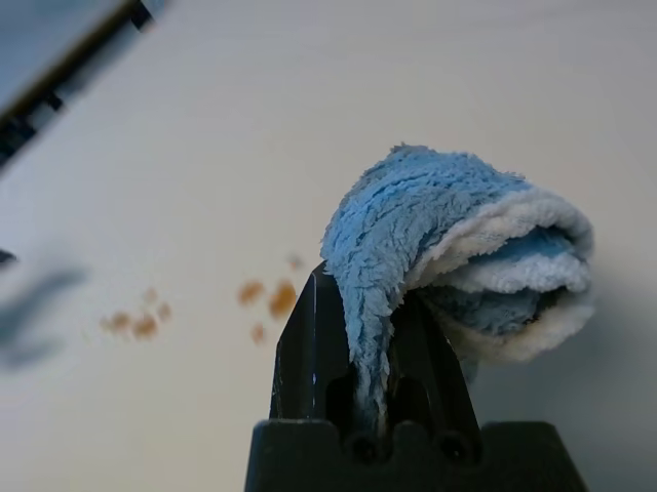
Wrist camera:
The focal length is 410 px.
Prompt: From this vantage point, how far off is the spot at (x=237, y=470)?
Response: That's 0.227 metres.

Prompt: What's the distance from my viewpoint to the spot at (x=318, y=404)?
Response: Somewhere near 0.073 metres.

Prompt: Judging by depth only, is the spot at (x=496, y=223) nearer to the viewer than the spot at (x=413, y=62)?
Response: Yes.

